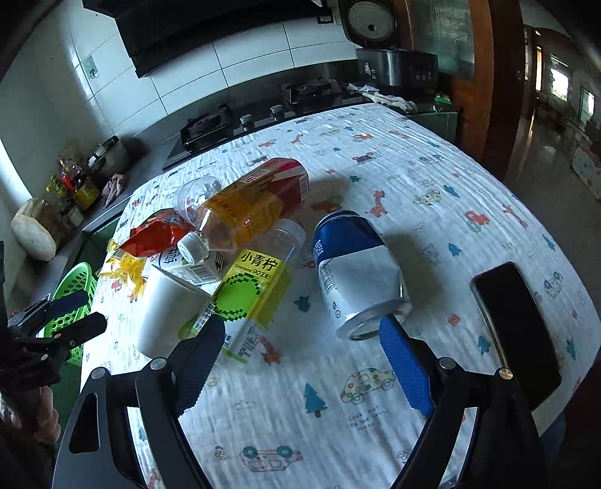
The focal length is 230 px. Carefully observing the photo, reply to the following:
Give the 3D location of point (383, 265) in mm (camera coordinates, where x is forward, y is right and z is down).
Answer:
(174, 66, 7)

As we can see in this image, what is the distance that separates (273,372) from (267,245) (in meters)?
0.124

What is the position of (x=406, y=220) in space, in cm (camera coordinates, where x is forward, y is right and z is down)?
(26.3, 13.2, -4.4)

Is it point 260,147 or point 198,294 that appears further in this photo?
point 260,147

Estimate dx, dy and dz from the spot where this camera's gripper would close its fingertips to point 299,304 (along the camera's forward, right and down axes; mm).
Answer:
(100, -1, 12)

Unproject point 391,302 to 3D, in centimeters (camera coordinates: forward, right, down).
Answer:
(15.1, 6.4, 3.3)

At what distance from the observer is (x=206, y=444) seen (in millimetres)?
153

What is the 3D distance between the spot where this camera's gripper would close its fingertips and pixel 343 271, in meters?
0.064

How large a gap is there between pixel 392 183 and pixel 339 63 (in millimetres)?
976

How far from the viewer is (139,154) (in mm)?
904

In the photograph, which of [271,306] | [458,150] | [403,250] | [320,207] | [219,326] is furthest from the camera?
[458,150]

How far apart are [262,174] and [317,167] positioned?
0.483 feet

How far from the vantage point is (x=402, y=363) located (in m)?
0.083

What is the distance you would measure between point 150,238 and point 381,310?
0.249m

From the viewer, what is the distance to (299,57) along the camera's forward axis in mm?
784

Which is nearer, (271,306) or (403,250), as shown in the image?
(271,306)

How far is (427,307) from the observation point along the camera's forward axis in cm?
19.4

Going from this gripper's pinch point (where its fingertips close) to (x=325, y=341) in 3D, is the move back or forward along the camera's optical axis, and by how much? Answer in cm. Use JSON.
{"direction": "forward", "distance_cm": 7.1}

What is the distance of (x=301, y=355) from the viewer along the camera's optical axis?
19.7cm

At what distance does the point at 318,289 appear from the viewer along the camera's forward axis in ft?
0.769

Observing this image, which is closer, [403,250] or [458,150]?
[403,250]

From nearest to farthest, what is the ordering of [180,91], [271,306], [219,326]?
[219,326] < [271,306] < [180,91]

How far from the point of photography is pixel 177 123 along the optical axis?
2.853ft

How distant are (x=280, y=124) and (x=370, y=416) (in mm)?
647

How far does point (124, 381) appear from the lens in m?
0.059

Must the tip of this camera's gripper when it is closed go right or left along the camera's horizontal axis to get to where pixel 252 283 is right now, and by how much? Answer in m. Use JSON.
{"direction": "left", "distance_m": 0.043}

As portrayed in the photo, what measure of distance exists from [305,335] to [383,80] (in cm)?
83.9
